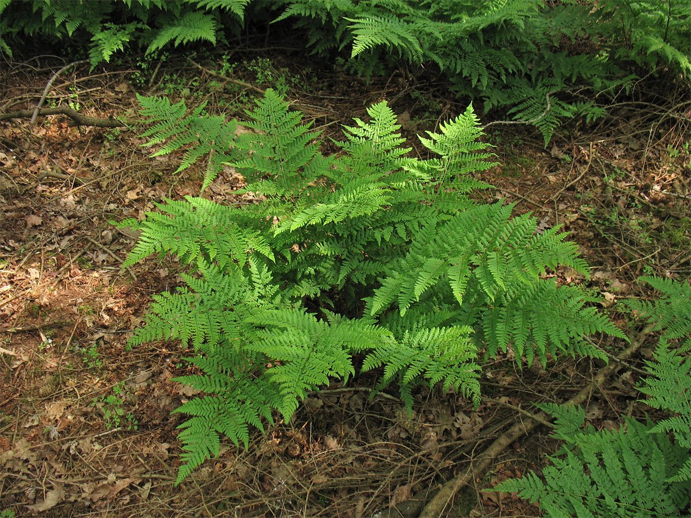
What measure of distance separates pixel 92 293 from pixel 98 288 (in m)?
0.06

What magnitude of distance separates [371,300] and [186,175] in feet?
7.77

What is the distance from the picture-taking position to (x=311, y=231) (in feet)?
10.9

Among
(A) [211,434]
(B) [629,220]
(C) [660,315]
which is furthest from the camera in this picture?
(B) [629,220]

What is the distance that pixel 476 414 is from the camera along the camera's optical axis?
321 cm

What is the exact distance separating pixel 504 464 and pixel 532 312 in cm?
97

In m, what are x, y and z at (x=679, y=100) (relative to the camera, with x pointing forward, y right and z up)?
(4.71, 3.32, 1.58)

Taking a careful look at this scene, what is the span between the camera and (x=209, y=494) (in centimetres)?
281

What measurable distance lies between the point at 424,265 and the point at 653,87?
3.81 metres

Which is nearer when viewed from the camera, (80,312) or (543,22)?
(80,312)

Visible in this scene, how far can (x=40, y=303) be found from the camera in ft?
11.5

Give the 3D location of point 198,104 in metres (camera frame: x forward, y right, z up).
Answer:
(4.80, -1.49, 1.57)

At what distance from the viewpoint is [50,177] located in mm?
4195

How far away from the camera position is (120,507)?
2.73 m

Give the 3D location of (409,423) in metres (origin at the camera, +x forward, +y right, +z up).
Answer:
(3.14, 0.43, -1.09)

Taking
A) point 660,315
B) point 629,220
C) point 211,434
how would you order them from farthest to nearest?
point 629,220
point 660,315
point 211,434

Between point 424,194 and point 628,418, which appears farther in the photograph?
point 424,194

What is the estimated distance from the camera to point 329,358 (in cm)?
247

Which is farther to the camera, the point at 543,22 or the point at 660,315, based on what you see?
the point at 543,22

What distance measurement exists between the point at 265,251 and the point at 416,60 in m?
2.75

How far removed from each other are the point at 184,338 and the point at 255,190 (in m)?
1.07

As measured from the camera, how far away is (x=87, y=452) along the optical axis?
2926mm

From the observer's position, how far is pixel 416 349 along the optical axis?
2.71 metres
